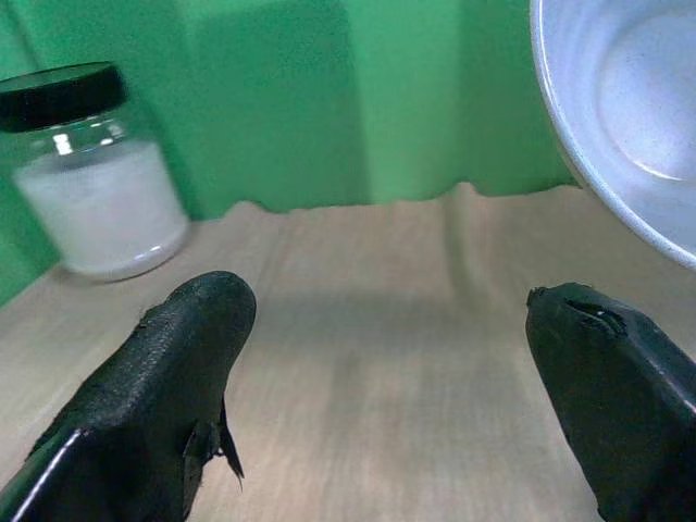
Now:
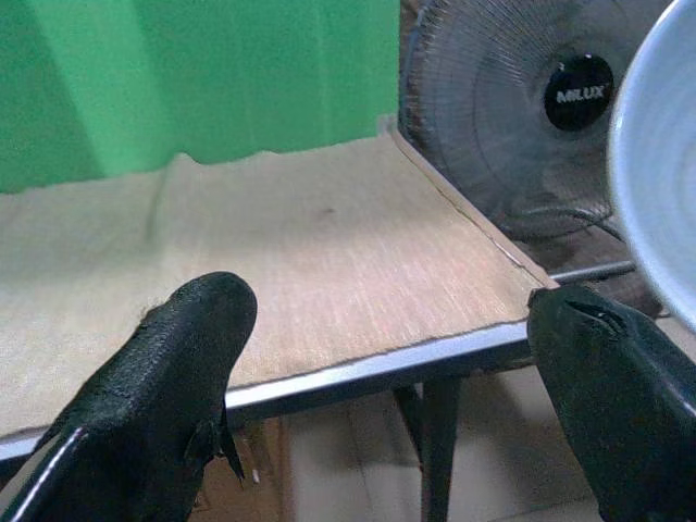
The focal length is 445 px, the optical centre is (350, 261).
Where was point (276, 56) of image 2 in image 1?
hidden
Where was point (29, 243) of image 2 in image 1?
[314, 277]
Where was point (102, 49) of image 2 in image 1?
[413, 60]
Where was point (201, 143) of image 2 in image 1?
[489, 172]
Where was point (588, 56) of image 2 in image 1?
out of view
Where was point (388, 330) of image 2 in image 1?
out of view
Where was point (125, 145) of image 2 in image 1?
[404, 169]
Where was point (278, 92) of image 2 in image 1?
hidden
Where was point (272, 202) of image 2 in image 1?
[612, 264]
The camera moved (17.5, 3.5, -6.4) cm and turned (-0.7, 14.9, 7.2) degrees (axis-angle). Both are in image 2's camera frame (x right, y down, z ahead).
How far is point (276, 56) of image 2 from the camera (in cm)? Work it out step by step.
Same point in image 1: hidden, so can't triangulate
Estimated depth ≈ 46.3 cm
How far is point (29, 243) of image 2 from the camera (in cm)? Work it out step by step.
Same point in image 1: (314, 277)
Lens distortion: small
Corrected for the turn = (314, 277) rotated by (0.7, -14.9, -7.2) degrees = (195, 285)
Shift in x = 195 − 29 = 166 px
Pixels from centre = 195 − 350 = -155 px
Depth = (focal length × move right − pixels from centre × move ahead) / shift = (445 × 17.5 − (-155) × (-6.4)) / 166 = (7787.5 − 992) / 166 = 6795.5 / 166 = 40.9 cm
